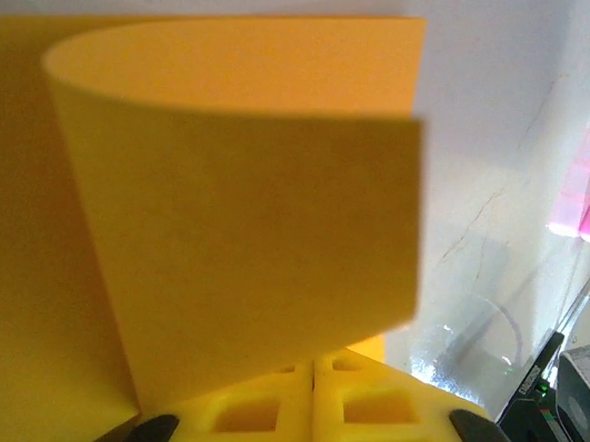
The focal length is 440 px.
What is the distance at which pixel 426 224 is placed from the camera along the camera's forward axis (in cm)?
11.8

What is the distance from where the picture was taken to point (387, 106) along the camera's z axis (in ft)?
0.281

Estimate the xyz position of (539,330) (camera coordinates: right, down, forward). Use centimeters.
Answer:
(20.8, 9.3, 36.7)

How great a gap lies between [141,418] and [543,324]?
391mm

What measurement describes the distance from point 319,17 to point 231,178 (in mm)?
28

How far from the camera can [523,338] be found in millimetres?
317

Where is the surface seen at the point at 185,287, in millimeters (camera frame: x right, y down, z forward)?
(-16, 10, 66)

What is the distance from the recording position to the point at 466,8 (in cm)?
9.4

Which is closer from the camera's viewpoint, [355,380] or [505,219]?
[355,380]

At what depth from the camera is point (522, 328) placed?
0.969 feet

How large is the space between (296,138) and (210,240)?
0.020 metres

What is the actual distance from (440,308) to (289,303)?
0.090m

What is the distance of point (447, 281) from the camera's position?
0.482ft

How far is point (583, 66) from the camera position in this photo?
18.3cm

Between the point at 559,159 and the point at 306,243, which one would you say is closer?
the point at 306,243

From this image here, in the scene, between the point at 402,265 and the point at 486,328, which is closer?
the point at 402,265

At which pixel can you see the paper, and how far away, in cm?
[251,239], 6.8 cm

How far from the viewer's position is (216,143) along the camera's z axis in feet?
0.197
